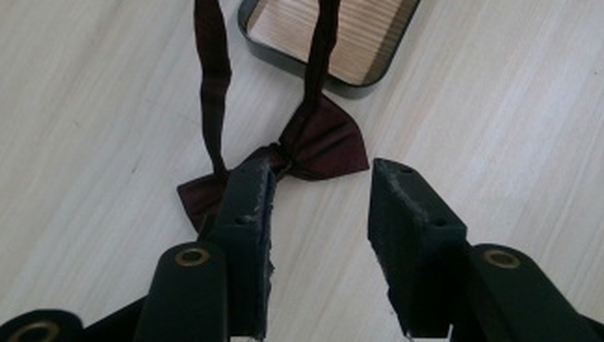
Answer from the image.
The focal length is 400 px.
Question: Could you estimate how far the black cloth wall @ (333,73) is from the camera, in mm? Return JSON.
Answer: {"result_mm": null}

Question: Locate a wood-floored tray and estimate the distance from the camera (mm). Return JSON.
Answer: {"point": [348, 8], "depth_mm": 270}

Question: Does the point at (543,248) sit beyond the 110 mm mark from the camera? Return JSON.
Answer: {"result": true}

